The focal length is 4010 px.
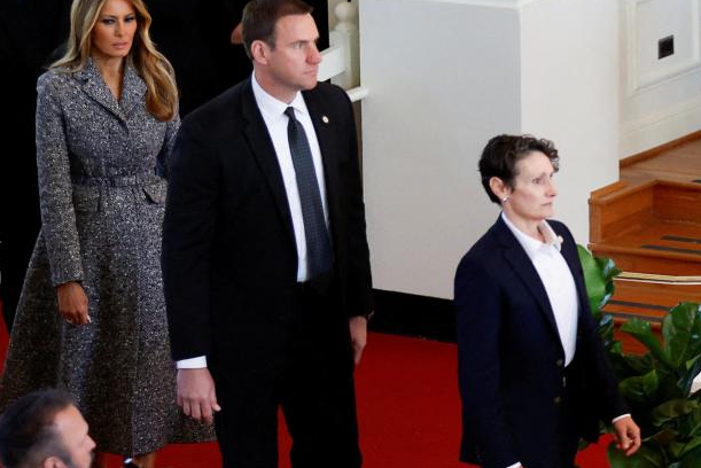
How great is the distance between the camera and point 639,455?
992 cm

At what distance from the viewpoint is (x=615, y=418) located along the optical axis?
9429mm

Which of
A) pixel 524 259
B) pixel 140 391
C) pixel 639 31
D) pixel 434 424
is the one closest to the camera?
pixel 524 259

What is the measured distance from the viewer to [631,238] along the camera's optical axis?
15205 mm

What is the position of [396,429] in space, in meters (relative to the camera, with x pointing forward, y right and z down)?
(13.01, 0.15, 0.63)

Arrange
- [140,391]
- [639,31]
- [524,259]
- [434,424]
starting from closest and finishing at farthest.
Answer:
[524,259] < [140,391] < [434,424] < [639,31]

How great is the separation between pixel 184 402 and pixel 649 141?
756cm

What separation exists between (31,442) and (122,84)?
3397mm

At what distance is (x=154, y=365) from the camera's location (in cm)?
1106

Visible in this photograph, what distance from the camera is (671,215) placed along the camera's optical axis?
15707 mm

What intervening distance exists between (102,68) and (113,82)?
0.17ft

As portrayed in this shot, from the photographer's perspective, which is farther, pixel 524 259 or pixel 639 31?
pixel 639 31

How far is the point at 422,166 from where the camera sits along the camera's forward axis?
568 inches

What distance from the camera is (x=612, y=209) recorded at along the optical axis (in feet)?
49.5

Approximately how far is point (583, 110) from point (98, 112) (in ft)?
13.5

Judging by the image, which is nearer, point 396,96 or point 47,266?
point 47,266

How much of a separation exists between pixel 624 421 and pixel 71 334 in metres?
2.22

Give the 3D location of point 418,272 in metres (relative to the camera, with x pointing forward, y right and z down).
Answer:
(14.65, 0.25, 0.14)

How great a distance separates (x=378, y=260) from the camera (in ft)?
48.6

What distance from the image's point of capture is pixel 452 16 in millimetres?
14070

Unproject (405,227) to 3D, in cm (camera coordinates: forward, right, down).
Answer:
(1461, 20, -2)

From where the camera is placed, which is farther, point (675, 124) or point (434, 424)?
point (675, 124)

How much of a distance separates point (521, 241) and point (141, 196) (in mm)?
2056
